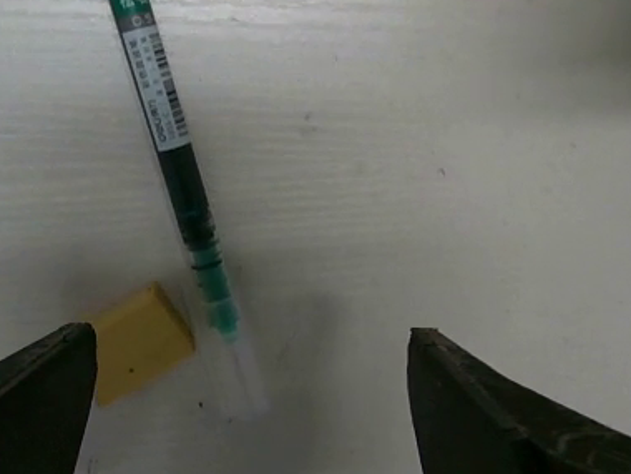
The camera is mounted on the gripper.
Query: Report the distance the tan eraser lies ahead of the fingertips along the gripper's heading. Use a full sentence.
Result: For the fingertips to be even with the tan eraser, the arm must advance 1.6 cm.
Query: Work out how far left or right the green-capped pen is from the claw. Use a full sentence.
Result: Compared with the fingertips, the green-capped pen sits off to the side by 2.1 cm left.
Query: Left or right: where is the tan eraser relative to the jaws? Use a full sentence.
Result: To grasp the tan eraser, the jaws have to slide left.
